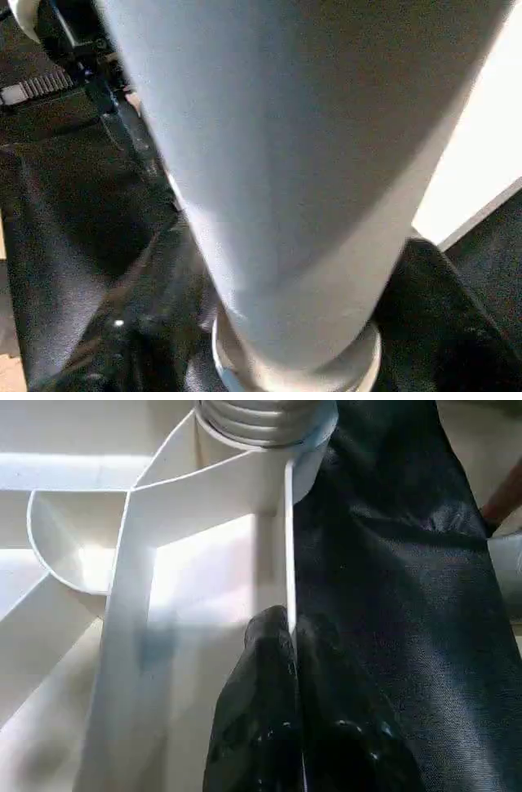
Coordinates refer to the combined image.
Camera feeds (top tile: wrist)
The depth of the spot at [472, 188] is 20 cm.
